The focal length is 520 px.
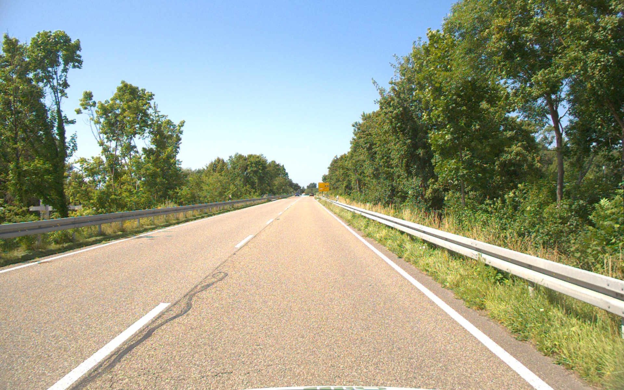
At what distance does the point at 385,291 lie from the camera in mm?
8352

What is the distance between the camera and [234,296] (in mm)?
7884

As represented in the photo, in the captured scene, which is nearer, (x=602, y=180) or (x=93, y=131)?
(x=602, y=180)

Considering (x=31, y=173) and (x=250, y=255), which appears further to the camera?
(x=31, y=173)

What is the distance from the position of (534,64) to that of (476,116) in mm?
7384

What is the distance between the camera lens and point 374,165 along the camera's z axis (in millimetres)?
44433

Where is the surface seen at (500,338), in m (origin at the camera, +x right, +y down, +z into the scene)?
(1.97, 1.50, 5.64)

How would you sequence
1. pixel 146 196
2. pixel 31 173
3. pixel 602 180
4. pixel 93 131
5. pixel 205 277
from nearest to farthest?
pixel 205 277 < pixel 602 180 < pixel 31 173 < pixel 93 131 < pixel 146 196

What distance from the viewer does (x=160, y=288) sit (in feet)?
27.7

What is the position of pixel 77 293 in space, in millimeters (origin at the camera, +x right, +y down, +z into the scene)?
(-3597, 1460, 7888)

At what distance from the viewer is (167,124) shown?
55.5m

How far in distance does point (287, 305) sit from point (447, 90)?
15.8 metres

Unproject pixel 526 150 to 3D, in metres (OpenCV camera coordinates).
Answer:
(11.35, -2.14, 28.50)

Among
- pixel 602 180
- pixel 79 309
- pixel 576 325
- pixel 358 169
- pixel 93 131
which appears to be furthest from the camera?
pixel 358 169

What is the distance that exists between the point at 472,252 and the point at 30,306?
6.77m

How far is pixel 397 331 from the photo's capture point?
588 cm

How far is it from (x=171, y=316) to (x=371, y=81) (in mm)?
25964

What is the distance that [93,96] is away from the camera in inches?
1679

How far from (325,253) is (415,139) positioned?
18.8 m

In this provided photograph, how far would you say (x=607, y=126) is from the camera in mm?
13271

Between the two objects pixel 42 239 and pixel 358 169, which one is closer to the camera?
pixel 42 239

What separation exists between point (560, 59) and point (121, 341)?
36.9ft

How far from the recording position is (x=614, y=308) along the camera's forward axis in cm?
481
